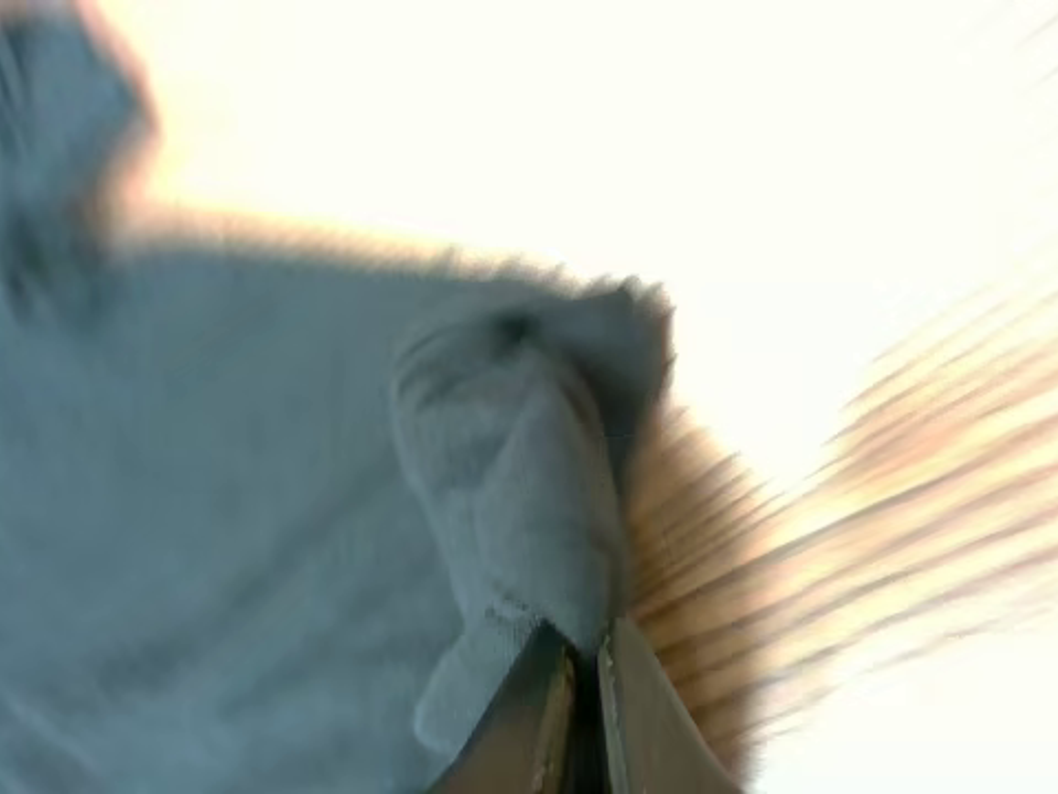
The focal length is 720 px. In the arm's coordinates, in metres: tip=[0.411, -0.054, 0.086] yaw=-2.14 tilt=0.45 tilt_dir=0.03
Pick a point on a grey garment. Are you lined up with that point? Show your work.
Grey garment: pixel (197, 596)
Going straight down, the gripper lands at: (680, 507)
Gap right in the image: about -0.153 m
Gap up in the image: about -0.039 m
Image right, in the arm's axes = (cos(yaw), sin(yaw)) = (cos(-2.14), sin(-2.14)) = (-0.539, -0.842)
Image up, in the arm's axes = (-sin(yaw), cos(yaw)) = (0.842, -0.539)
Move = gap right * image right + gap up * image up = -0.153 * (-0.539, -0.842) + (-0.039) * (0.842, -0.539) = (0.050, 0.150) m
New position = tip + move = (0.411, -0.054) + (0.050, 0.150) = (0.461, 0.096) m
Distance to move = sqrt(0.050^2 + 0.150^2) = 0.158 m
Lined up (within 0.02 m)? 0.158 >= 0.02, so no
